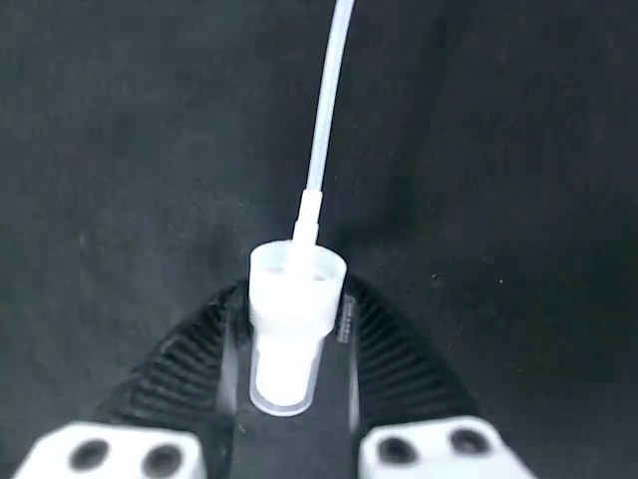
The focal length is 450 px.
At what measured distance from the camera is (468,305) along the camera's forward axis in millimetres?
141

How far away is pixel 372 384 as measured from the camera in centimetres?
9.2

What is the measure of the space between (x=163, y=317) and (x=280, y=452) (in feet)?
0.21

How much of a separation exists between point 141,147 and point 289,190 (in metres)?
0.04

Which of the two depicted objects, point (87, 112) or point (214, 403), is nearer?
point (214, 403)

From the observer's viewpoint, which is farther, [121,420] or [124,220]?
[124,220]

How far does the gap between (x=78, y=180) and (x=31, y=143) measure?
1.6 cm

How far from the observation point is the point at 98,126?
128 mm

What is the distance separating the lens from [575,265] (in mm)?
135

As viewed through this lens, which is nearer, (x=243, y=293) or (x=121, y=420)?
(x=121, y=420)

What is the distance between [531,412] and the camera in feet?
0.50

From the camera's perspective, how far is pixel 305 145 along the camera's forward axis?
12.7 cm

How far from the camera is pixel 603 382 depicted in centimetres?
14.7

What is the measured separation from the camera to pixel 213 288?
0.14 meters

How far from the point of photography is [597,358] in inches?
5.67

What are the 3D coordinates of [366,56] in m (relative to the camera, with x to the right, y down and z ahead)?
(0.014, -0.047, 0.119)

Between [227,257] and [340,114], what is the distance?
0.06 m

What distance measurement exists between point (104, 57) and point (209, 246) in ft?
0.20

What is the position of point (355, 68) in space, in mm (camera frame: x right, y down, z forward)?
(11, -44, 121)

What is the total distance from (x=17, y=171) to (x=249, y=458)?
0.12 meters

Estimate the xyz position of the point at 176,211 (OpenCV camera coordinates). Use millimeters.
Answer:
(-41, -7, 136)
